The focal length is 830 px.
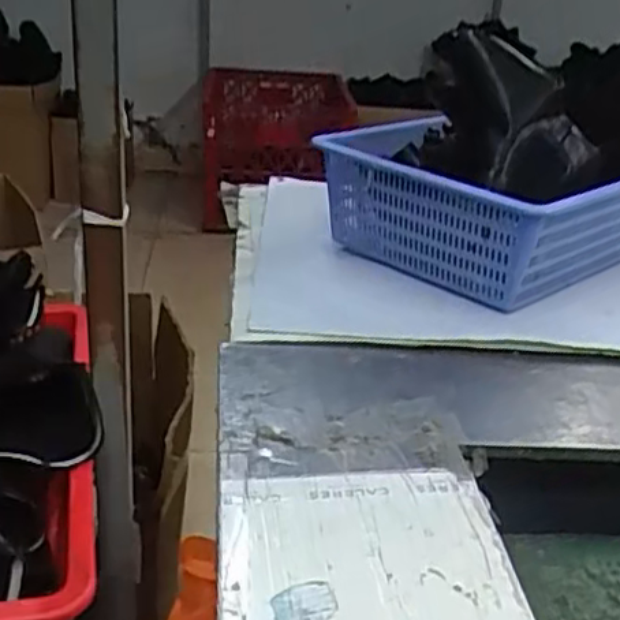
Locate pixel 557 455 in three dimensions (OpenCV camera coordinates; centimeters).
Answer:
(25.1, 14.7, 82.7)

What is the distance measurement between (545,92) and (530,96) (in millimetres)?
19

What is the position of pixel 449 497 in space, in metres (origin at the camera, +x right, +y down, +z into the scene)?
(0.124, 0.166, 0.722)

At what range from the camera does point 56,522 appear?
0.807 meters

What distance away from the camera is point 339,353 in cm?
95.6

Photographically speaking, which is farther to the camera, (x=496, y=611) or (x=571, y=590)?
(x=571, y=590)

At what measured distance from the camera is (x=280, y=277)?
1.177 m

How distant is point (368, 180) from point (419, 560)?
575mm

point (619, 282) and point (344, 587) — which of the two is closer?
point (344, 587)

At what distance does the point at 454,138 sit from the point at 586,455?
0.576 meters

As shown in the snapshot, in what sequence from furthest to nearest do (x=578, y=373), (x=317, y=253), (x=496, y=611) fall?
(x=317, y=253) > (x=578, y=373) > (x=496, y=611)

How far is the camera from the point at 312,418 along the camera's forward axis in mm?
838

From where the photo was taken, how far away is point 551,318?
1.086 meters

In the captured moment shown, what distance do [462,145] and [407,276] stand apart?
214mm

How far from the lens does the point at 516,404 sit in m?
0.886

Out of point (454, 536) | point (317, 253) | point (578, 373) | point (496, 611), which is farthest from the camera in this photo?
point (317, 253)

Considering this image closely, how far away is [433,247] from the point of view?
3.424ft

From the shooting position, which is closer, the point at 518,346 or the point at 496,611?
the point at 496,611

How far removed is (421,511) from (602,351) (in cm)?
40.1

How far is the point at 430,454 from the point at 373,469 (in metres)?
0.062

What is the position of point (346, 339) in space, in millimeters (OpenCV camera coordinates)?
(43, 35, 989)

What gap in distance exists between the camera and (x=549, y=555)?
2.416ft

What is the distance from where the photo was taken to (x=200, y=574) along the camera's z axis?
1020 millimetres
